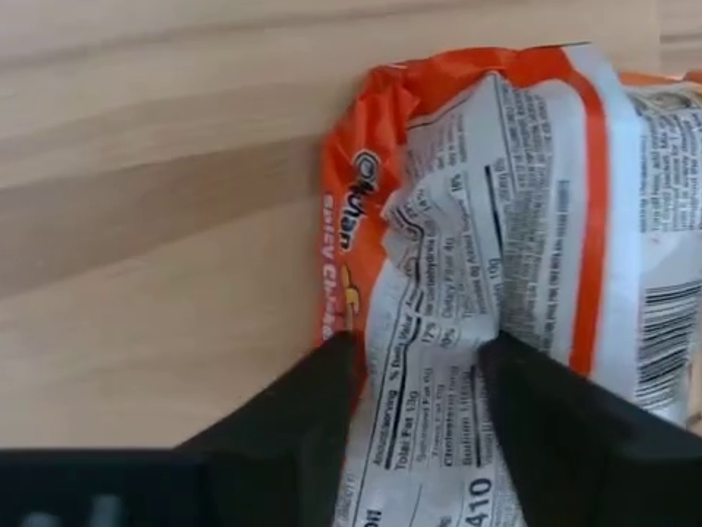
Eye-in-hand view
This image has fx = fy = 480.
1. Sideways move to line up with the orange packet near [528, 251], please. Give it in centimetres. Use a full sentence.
Lining my fingers up with the orange packet near [528, 251] takes a sideways move of 1.9 centimetres to the right.
